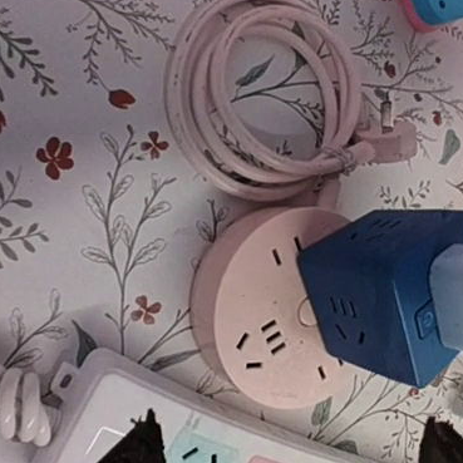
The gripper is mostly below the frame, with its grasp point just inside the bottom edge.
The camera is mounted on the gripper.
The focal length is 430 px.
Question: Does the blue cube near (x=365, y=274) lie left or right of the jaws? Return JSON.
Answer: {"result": "right"}

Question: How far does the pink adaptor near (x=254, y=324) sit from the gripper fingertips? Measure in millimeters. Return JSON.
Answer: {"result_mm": 94}

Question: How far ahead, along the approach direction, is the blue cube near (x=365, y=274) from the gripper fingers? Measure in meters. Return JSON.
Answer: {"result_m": 0.074}

